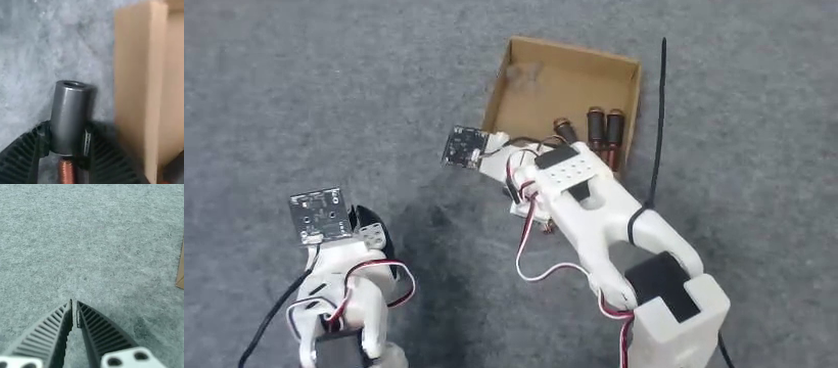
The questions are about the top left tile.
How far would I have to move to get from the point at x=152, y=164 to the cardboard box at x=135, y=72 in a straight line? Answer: ~1.7 inches
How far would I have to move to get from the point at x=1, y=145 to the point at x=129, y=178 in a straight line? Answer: ~2.8 inches
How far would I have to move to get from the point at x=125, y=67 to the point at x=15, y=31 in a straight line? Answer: ~2.2 inches
